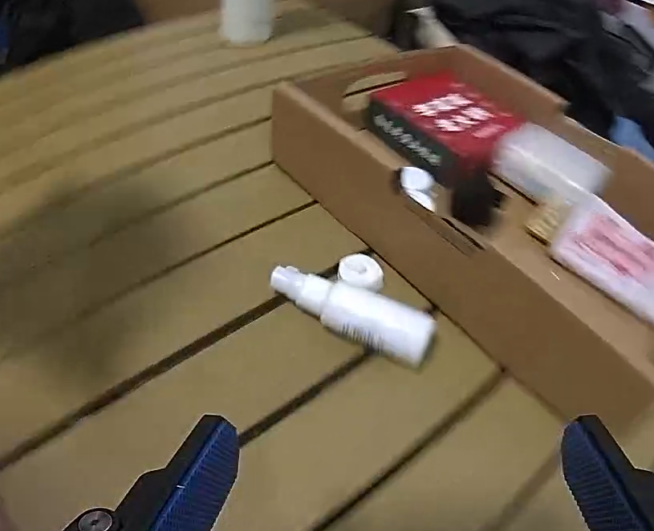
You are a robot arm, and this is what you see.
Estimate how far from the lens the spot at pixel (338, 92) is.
0.371 m
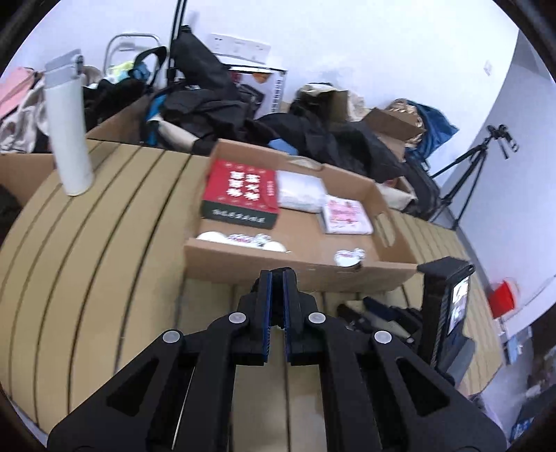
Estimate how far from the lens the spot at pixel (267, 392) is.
0.162 m
